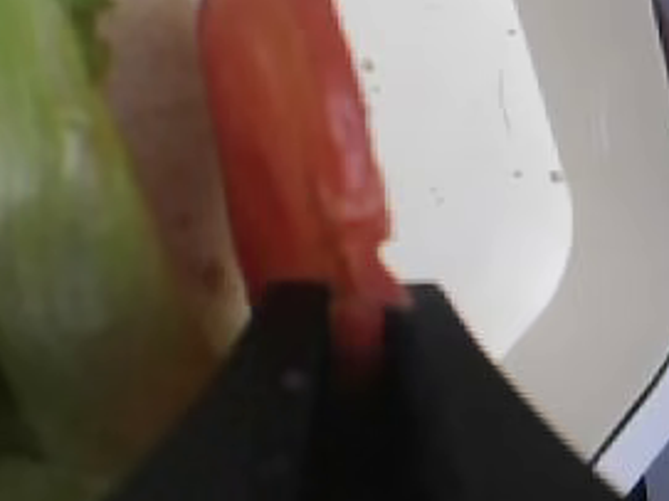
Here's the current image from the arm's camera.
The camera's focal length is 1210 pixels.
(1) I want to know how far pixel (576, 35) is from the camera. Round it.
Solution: 22 cm
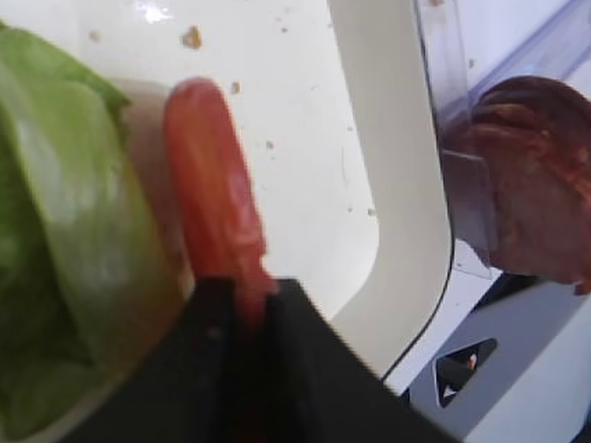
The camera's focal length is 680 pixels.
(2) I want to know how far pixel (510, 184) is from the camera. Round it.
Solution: 23 cm
